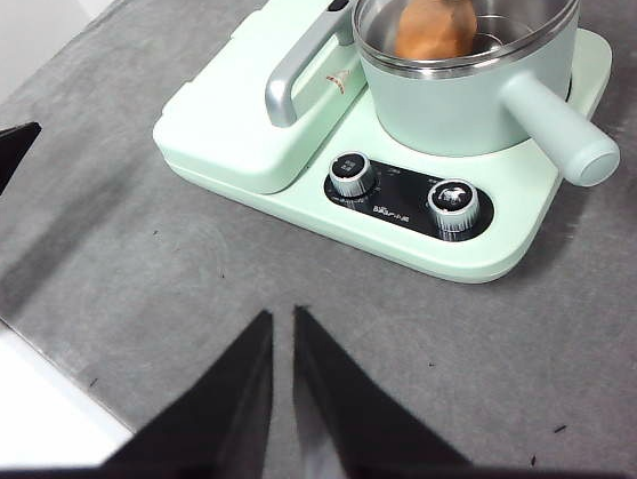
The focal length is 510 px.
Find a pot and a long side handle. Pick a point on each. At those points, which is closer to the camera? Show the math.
Pot: pixel (466, 90), depth ~ 34.7 cm
Long side handle: pixel (559, 128), depth ~ 30.5 cm
Depths: 30.5 < 34.7
Closer: long side handle
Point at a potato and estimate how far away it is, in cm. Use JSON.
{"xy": [434, 26], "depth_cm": 37.8}
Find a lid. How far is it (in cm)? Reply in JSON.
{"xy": [466, 1], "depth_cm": 37.8}
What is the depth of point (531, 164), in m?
0.373
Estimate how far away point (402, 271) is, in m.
0.417
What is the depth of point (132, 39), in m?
0.830
